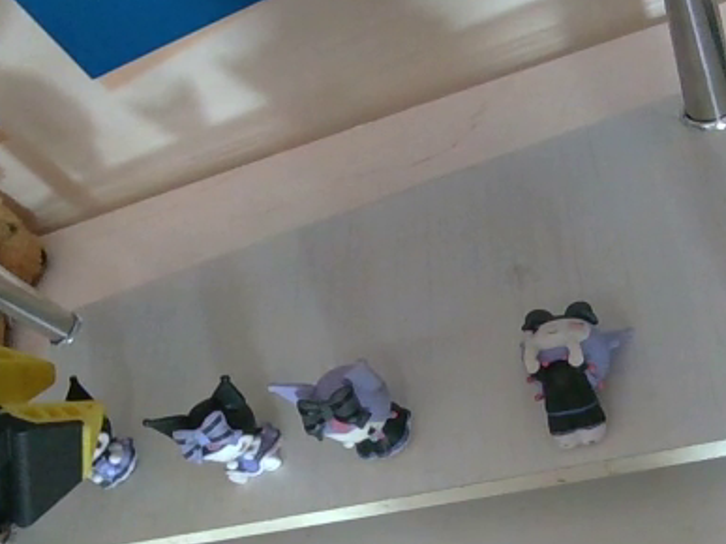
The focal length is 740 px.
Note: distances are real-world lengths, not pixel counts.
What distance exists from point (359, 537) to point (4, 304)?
30.0 cm

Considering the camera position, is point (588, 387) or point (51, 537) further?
point (51, 537)

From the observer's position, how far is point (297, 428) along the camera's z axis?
1.272ft

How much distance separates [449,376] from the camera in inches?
14.19

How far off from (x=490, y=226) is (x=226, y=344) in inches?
6.99

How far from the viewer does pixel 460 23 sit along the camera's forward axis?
0.565 metres

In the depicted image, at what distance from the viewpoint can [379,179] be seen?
58.4cm

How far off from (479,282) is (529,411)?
84 mm

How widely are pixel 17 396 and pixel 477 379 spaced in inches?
9.85

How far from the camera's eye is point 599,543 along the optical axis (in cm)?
34.0

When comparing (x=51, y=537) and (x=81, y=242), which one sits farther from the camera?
(x=81, y=242)

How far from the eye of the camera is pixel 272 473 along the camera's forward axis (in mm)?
379

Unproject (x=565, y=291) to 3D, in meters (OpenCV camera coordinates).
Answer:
(0.098, 0.010, 0.356)

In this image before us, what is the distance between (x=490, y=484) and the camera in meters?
0.319

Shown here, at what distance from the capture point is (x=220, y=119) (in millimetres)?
668

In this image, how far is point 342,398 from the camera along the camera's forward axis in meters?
0.316

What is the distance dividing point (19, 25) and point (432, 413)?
0.485 meters

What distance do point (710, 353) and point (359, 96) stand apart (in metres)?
0.402

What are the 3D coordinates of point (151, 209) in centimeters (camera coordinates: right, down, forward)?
(-20.7, -6.1, 73.3)

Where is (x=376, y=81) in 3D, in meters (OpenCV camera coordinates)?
(0.011, -0.154, 0.616)

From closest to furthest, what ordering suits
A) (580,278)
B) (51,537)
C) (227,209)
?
(580,278) → (51,537) → (227,209)

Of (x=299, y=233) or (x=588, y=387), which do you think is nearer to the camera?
(x=588, y=387)

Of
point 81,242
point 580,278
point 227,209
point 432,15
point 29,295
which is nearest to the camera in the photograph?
point 580,278
